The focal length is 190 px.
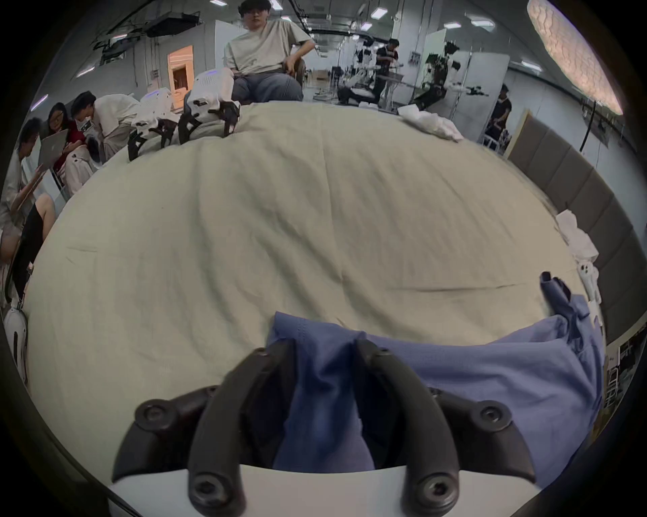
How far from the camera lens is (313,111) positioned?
1.462 ft

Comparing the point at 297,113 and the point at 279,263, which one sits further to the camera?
the point at 297,113

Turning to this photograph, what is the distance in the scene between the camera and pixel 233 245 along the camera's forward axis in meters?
0.144

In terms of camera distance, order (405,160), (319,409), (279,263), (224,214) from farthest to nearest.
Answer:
1. (405,160)
2. (224,214)
3. (279,263)
4. (319,409)

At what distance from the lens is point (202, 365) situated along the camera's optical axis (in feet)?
0.294

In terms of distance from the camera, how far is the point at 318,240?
0.154 meters

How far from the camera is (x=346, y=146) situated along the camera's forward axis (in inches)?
11.17

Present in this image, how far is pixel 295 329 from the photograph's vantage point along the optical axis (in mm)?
108

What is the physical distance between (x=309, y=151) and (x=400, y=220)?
17.6 cm

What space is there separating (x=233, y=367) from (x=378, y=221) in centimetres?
16.7

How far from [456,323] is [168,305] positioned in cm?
21.8

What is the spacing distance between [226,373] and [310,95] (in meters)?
4.949

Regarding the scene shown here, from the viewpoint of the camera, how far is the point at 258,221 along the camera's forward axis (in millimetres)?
162

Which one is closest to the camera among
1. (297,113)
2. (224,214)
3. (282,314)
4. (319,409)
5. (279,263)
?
(319,409)

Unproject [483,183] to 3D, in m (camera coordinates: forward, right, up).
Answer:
(0.299, 0.347, 0.164)

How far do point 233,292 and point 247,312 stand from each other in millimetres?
19

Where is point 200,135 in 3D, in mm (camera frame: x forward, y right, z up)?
(319, -284, 284)

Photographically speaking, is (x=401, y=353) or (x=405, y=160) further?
(x=405, y=160)

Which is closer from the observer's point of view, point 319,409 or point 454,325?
point 319,409

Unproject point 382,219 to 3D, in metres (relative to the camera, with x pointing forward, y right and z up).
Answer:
(0.178, 0.057, 0.038)

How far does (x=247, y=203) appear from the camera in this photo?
17.6 centimetres

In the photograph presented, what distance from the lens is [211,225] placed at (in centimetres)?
15.6

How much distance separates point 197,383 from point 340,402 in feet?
0.282
